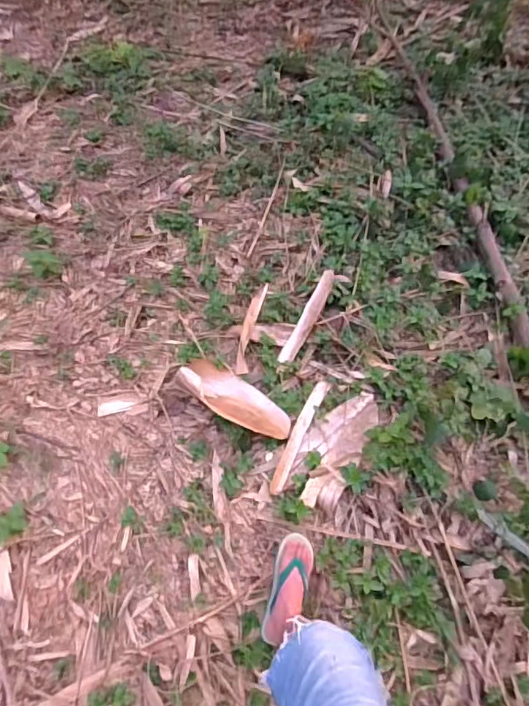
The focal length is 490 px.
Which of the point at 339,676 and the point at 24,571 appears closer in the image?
the point at 339,676

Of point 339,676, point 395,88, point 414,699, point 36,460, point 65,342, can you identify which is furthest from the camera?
point 395,88

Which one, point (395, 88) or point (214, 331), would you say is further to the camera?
point (395, 88)

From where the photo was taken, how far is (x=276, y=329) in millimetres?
1738

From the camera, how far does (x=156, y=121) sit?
2305 mm

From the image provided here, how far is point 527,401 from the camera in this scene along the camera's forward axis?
1641mm

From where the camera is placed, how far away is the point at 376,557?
1.45 metres

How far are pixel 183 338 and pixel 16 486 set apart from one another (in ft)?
2.29

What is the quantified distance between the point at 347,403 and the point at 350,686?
959 mm

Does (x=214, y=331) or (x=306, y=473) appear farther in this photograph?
(x=214, y=331)

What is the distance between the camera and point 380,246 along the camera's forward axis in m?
1.86

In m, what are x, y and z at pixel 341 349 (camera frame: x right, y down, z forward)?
(0.266, -0.012, 1.719)

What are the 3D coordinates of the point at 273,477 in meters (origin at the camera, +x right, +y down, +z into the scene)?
(0.027, 0.375, 1.517)

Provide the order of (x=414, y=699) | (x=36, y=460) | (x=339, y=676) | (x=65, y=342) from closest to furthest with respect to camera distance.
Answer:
(x=339, y=676)
(x=414, y=699)
(x=36, y=460)
(x=65, y=342)

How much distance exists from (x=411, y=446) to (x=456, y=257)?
89.5cm

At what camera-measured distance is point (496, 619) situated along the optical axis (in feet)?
4.57

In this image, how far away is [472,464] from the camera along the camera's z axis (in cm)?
158.2

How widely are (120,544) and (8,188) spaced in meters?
1.56

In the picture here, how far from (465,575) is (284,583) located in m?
0.54

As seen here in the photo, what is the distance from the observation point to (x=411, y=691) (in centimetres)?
130.7

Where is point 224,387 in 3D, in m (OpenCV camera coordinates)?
(-0.133, 0.112, 1.640)

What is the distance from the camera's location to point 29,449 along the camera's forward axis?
60.06 inches

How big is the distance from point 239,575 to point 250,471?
0.940 ft
